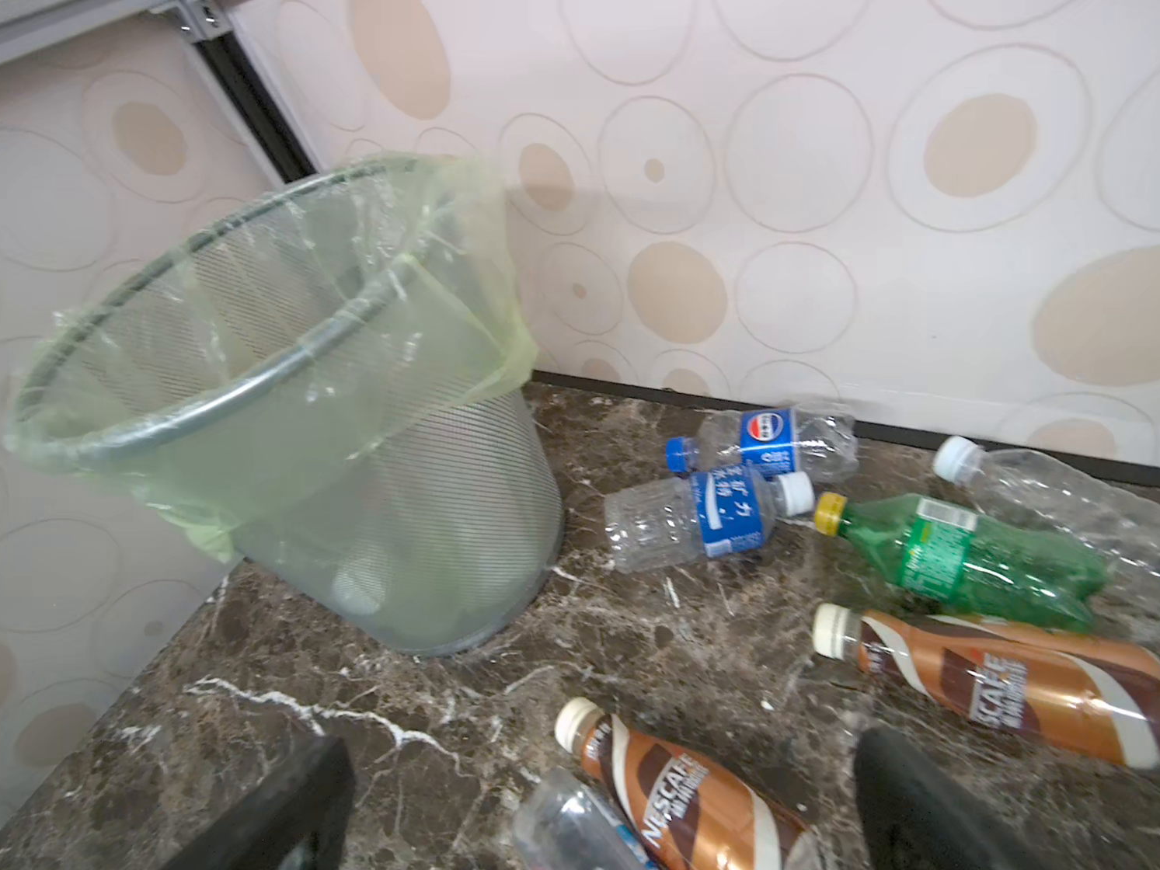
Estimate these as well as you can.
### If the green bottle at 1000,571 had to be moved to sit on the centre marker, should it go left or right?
left

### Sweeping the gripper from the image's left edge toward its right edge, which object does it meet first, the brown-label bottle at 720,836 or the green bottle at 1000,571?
the brown-label bottle

